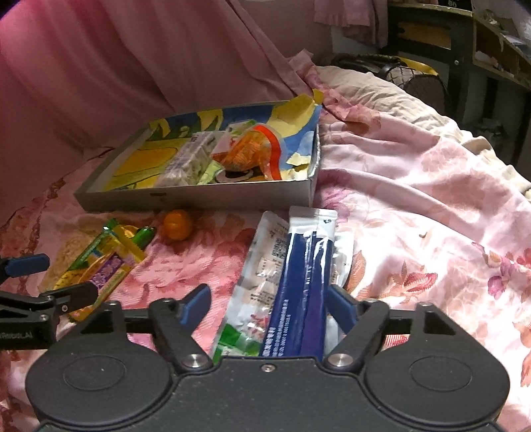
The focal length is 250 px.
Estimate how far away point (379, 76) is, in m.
0.439
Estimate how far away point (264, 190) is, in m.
0.239
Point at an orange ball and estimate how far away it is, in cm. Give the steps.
Location: (178, 222)
Endpoints: (178, 210), (178, 240)
Apparent size = 240 - 210 = 30 px
Real size ≈ 3.3 cm
Distance = focal length × real size / apparent size = 250 × 3.3 / 30 = 27.5 cm
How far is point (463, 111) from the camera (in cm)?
48.4
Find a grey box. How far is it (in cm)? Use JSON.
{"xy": [281, 194], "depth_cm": 24.0}
